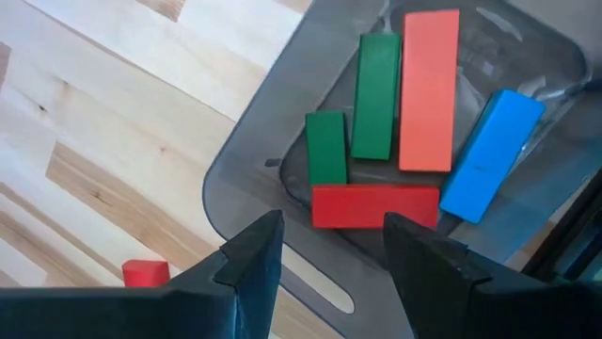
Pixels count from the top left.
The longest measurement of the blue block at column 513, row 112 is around 74 mm.
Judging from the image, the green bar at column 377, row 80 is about 74 mm long.
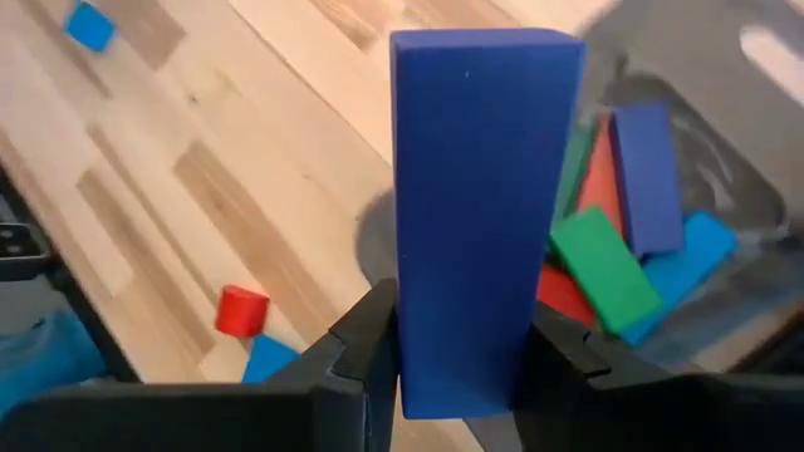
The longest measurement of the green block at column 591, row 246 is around 61 mm.
